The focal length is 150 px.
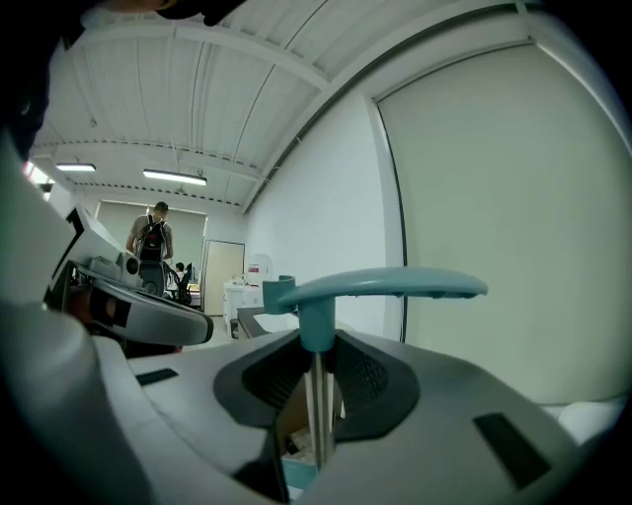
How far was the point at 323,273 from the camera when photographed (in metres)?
1.072

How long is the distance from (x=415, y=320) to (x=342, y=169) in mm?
1131

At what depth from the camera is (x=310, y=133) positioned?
1.583 meters

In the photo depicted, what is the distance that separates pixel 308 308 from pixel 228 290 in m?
2.767

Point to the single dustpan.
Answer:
(380, 287)

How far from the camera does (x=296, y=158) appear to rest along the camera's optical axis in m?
1.806

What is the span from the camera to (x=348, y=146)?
100.0 centimetres

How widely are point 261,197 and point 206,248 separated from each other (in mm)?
2075

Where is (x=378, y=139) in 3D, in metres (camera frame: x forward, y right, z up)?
(0.850, 0.436, 0.798)

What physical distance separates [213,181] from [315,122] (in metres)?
2.890

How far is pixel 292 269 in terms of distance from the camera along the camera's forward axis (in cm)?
146.9

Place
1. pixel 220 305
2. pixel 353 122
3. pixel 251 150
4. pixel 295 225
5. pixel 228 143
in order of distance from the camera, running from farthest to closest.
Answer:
pixel 220 305 > pixel 251 150 > pixel 228 143 > pixel 295 225 > pixel 353 122

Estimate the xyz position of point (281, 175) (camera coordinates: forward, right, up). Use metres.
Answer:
(2.206, -0.565, 1.255)

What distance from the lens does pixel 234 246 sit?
12.751 ft

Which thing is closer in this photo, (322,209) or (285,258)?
(322,209)

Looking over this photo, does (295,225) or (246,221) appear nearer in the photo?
(295,225)

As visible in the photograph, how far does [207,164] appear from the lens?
2104 mm

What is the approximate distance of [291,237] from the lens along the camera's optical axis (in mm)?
1581
